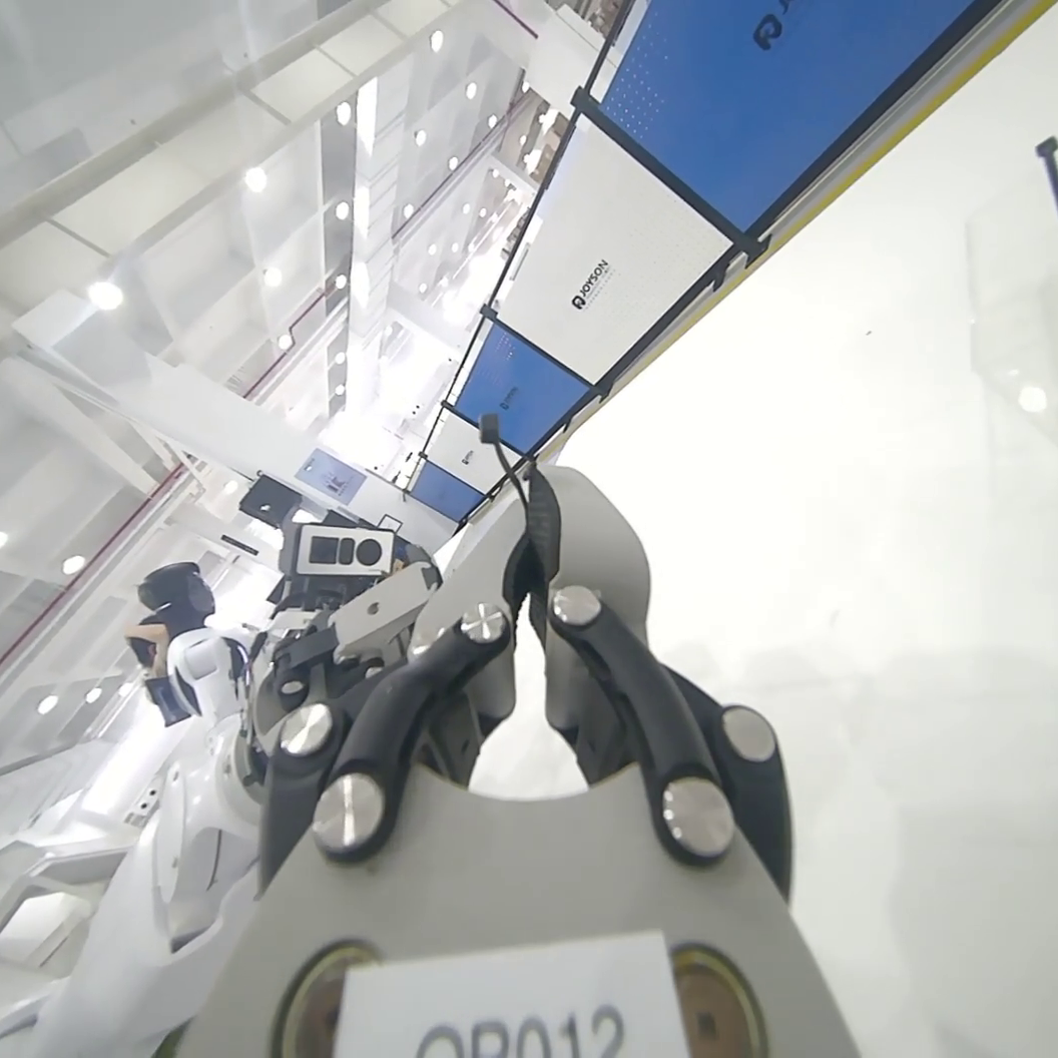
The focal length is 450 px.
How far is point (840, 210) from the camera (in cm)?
37.7
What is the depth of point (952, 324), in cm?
21.5
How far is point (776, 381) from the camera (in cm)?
31.9
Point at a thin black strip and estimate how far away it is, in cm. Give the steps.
Position in the image: (584, 100)
Endpoints: (574, 96), (750, 250)
Span in pixels = sqrt((750 - 574)**2 + (250 - 96)**2) = 234 px
Real span ~ 107.4 cm
Depth = focal length * real span / span in pixels = 450 * 107.4 / 234 = 206.5 cm
